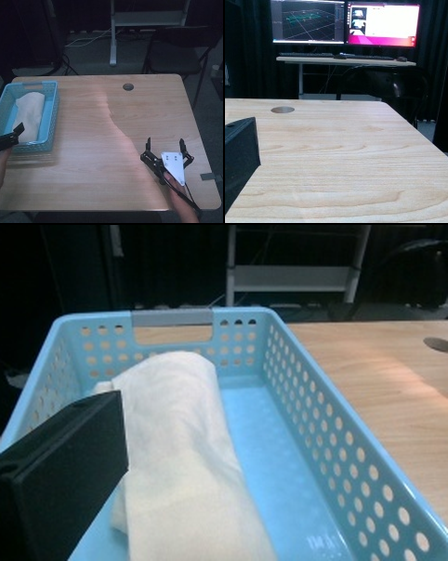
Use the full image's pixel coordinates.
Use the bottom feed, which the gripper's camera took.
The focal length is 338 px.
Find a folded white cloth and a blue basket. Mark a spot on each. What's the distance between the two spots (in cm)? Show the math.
Folded white cloth: at (183, 453), depth ≈ 22.9 cm
Blue basket: at (361, 453), depth ≈ 21.5 cm
Gap across the image ≈ 11.7 cm
Depth gap = 22.9 − 21.5 = 1.4 cm
Total distance = √(gap across the image² + depth gap²) = √(11.7² + 1.4²) = 11.8 cm
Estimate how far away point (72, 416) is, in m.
0.08
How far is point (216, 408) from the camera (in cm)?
30.2
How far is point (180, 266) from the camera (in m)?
2.07
